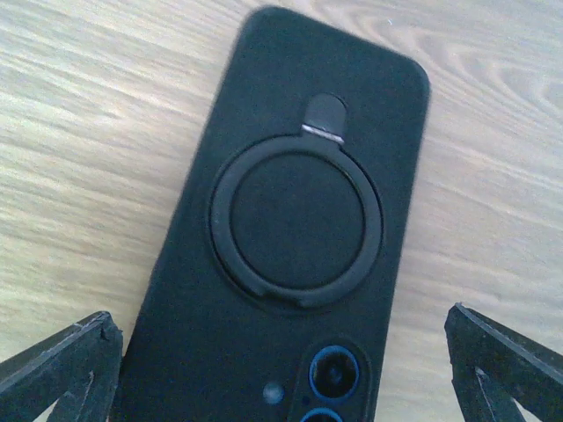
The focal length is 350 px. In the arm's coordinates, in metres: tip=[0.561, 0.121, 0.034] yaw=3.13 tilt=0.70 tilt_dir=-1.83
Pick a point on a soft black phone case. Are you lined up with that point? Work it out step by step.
Soft black phone case: pixel (274, 272)
Spot straight below the gripper: (278, 327)
Error right in the image ≈ -0.002 m
Error up in the image ≈ 0.016 m
Image right, in the arm's axes = (cos(yaw), sin(yaw)) = (cos(3.13), sin(3.13)) = (-1.000, 0.012)
Image up, in the arm's axes = (-sin(yaw), cos(yaw)) = (-0.012, -1.000)
Move = error right × image right + error up × image up = -0.002 × (-1.000, 0.012) + 0.016 × (-0.012, -1.000) = (0.002, -0.016) m
New position = tip + move = (0.561, 0.121) + (0.002, -0.016) = (0.563, 0.105) m
Distance to move = √(0.002² + (-0.016)²) = 0.016 m
Lined up (within 0.02 m)? 0.016 < 0.02, so yes
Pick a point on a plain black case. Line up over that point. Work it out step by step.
Plain black case: pixel (208, 345)
Spot straight below the gripper: (278, 327)
Error right in the image ≈ -0.021 m
Error up in the image ≈ -0.004 m
Image right, in the arm's axes = (cos(yaw), sin(yaw)) = (cos(3.13), sin(3.13)) = (-1.000, 0.012)
Image up, in the arm's axes = (-sin(yaw), cos(yaw)) = (-0.012, -1.000)
Move = error right × image right + error up × image up = -0.021 × (-1.000, 0.012) + (-0.004) × (-0.012, -1.000) = (0.021, 0.004) m
New position = tip + move = (0.561, 0.121) + (0.021, 0.004) = (0.582, 0.125) m
Distance to move = √(0.021² + 0.004²) = 0.021 m
Lined up already (within 0.02 m)? 0.021 ≥ 0.02, so no
